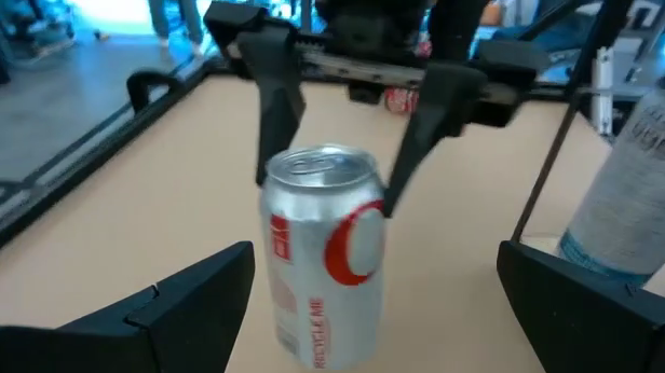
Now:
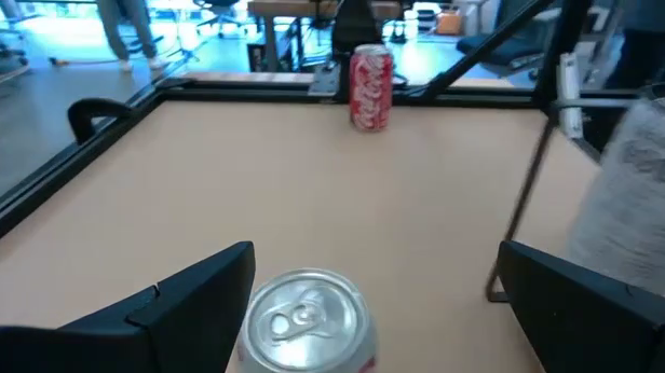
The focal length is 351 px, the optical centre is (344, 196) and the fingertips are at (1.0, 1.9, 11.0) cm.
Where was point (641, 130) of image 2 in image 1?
[646, 113]
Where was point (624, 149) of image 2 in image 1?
[630, 130]
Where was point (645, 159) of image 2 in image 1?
[645, 138]
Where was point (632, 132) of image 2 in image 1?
[639, 115]
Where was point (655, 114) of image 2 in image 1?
[662, 100]
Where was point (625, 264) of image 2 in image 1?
[626, 230]
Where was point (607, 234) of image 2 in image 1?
[611, 203]
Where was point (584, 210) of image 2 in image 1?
[593, 184]
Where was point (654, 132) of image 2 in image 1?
[657, 115]
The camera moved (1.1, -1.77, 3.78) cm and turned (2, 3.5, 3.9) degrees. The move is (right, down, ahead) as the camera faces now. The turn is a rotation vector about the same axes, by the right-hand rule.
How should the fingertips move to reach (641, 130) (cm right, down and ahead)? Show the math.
Match in image 1: (646, 113)
Lens distortion: small
With the camera's turn undone = (646, 113) rotated by (-2, -3.5, -3.9) degrees = (603, 111)
Shift in x = 603 - 641 = -38 px
Pixels from centre = 603 - 344 = 259 px
Depth = (focal length * move right - pixels from centre * move ahead) / shift = (351 * 1.1 - 259 * 3.78) / (-38) = (386.1 - 979.02) / (-38) = -592.92 / (-38) = 15.6 cm
Right of the camera ≈ 13.4 cm
Down from the camera ≈ -3.0 cm
Offset = (right, down, depth) - fingertips = (13.4, -3.0, 15.6) - (1.0, 1.9, 11.0) = (12.4, -4.9, 4.6) cm
Between the fingers? no
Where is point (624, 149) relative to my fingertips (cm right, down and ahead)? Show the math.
Match in image 1: (630, 130)
Lens distortion: small
With the camera's turn undone = (630, 130) rotated by (-2, -3.5, -3.9) degrees = (590, 128)
Shift in x = 590 - 624 = -34 px
Pixels from centre = 590 - 344 = 246 px
Depth = (focal length * move right - pixels from centre * move ahead) / shift = (351 * 1.1 - 246 * 3.78) / (-34) = (386.1 - 929.88) / (-34) = -543.78 / (-34) = 16.0 cm
Right of the camera ≈ 13.0 cm
Down from the camera ≈ -2.2 cm
Offset = (right, down, depth) - fingertips = (13.0, -2.2, 16.0) - (1.0, 1.9, 11.0) = (12.0, -4.1, 5.0) cm
Between the fingers? no
